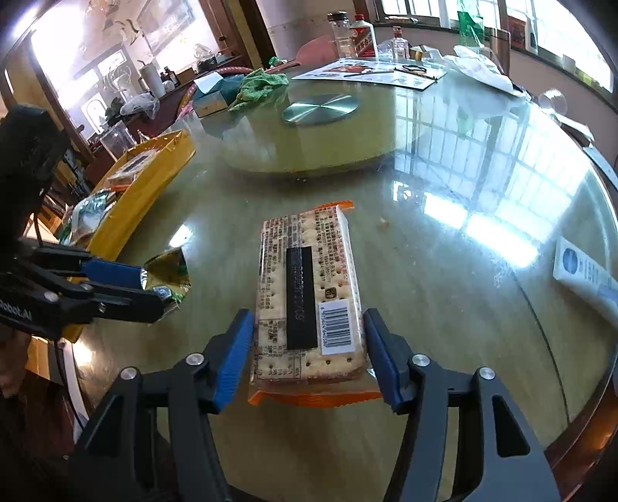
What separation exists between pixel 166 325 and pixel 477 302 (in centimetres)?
26.5

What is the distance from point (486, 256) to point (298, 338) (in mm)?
159

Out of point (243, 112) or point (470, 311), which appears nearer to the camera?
point (470, 311)

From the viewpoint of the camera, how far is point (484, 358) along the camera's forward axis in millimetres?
114

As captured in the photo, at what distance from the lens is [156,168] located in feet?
0.783

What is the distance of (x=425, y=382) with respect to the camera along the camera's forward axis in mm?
64

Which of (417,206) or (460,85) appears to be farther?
(460,85)

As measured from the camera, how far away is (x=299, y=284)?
0.122 m

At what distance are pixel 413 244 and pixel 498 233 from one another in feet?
0.278

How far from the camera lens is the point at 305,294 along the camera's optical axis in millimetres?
118

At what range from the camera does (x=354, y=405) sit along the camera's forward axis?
12.6 centimetres

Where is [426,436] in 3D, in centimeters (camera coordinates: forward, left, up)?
(4.4, -3.2, -4.8)

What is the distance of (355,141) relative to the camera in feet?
0.804

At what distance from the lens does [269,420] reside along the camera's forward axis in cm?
13.2

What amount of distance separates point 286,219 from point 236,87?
0.485 metres

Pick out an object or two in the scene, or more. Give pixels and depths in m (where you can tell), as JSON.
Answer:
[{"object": "white-blue sachet", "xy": [583, 270]}, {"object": "cracker pack", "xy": [309, 297], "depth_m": 0.116}, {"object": "yellow tray", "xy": [155, 185], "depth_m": 0.244}, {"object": "green cloth", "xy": [259, 87], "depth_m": 0.403}, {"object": "glass turntable", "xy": [321, 108]}]

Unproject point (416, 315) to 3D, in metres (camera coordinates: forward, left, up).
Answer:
(0.147, -0.075, -0.041)

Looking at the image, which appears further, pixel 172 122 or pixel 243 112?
pixel 172 122
